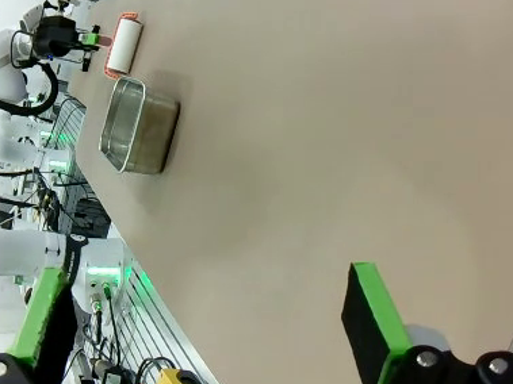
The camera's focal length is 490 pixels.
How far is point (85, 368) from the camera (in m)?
1.18
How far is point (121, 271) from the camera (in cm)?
110.9
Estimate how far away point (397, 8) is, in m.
0.33
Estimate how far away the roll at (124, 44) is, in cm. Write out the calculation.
Real size ≈ 10.9 cm
Opposite edges: (116, 72), (132, 19)
Size in the image = sqrt((132 - 116)^2 + (72 - 19)^2) = 55 px
Distance = focal length * real size / size in the image = 490 * 10.9 / 55 = 97.1 cm
